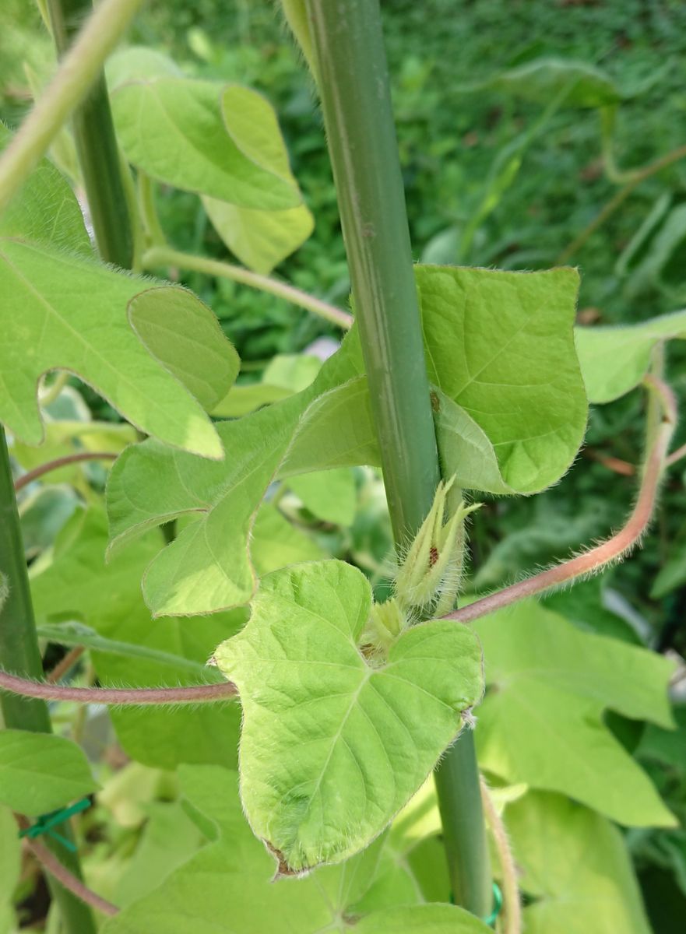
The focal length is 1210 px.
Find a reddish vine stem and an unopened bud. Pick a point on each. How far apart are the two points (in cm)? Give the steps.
Reddish vine stem: at (606, 546), depth ~ 25.5 cm
Unopened bud: at (434, 556), depth ~ 23.6 cm
Offset across the image ~ 3.7 cm
Depth offset = 25.5 - 23.6 = 1.9 cm
Straight-line distance = sqrt(offset across the image**2 + depth offset**2) = sqrt(3.7**2 + 1.9**2) = 4.2 cm
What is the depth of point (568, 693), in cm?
39.2
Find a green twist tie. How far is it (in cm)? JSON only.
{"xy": [54, 822], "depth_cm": 29.6}
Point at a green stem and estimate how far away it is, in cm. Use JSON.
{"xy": [248, 280], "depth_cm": 34.3}
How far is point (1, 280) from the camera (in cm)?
21.9
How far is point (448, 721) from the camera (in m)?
0.22
